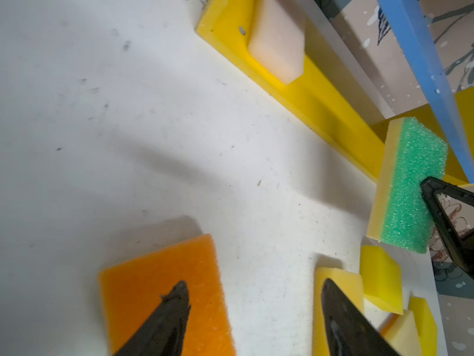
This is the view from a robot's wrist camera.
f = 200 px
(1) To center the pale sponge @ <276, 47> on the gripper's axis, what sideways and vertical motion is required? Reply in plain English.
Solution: To line the gripper up with the pale sponge @ <276, 47> in its own frame, it should move 2.9 cm right and 10.6 cm up.
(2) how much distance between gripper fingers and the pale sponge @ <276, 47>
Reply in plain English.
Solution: Straight-line range from the fingertips to the pale sponge @ <276, 47>: 23.5 cm.
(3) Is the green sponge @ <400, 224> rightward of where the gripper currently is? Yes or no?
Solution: yes
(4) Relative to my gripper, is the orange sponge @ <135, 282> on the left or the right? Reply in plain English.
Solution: To center on the orange sponge @ <135, 282>, the arm must translate left.
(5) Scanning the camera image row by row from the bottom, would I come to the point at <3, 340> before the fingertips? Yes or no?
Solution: Yes.
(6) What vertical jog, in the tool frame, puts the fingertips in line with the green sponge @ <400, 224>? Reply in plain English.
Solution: In the end effector's frame, the vertical correction needed to align with the green sponge @ <400, 224> is 4.0 cm down.
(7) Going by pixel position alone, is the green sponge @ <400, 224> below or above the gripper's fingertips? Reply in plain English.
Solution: In the photo, the green sponge @ <400, 224> is above the gripper's fingertips.
